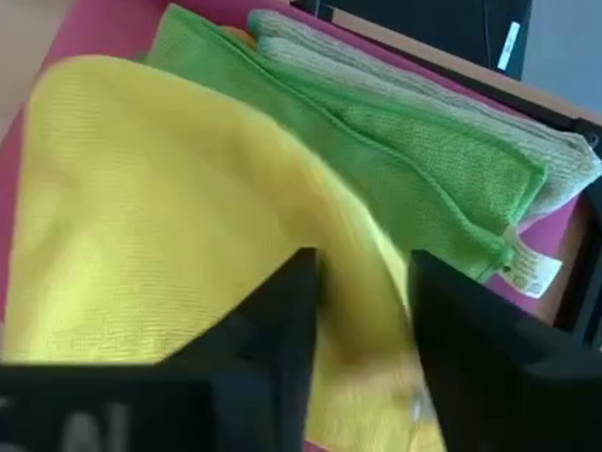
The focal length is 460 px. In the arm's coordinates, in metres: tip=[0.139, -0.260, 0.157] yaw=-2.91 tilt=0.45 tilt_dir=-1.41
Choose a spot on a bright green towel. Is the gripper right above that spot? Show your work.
Bright green towel: pixel (382, 134)
Going straight down, the gripper lands at: (365, 276)
Offset right in the picture ~ 0.019 m
Offset up in the picture ~ 0.055 m
Picture right, in the arm's axes = (cos(yaw), sin(yaw)) = (cos(-2.91), sin(-2.91)) = (-0.973, -0.230)
Picture up, in the arm's axes = (-sin(yaw), cos(yaw)) = (0.230, -0.973)
Move = offset right * picture right + offset up * picture up = 0.019 * (-0.973, -0.230) + 0.055 * (0.230, -0.973) = (-0.006, -0.058) m
Goal = tip + move = (0.139, -0.260) + (-0.006, -0.058) = (0.133, -0.318) m
Length of the move = sqrt((-0.006)**2 + (-0.058)**2) = 0.058 m
Lined up (within 0.02 m)? 0.058 >= 0.02, so no
